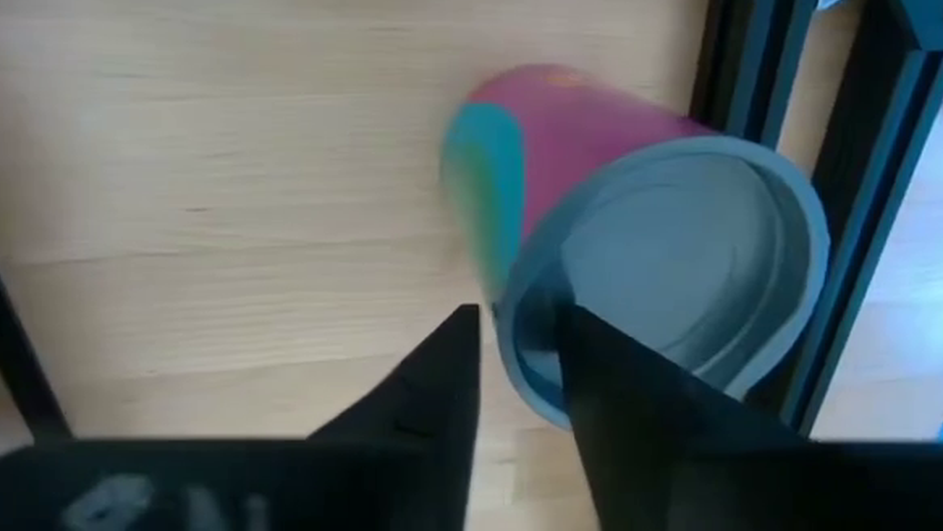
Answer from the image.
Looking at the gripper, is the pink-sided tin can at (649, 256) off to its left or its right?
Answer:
right
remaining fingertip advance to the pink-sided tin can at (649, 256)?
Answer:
0.8 cm
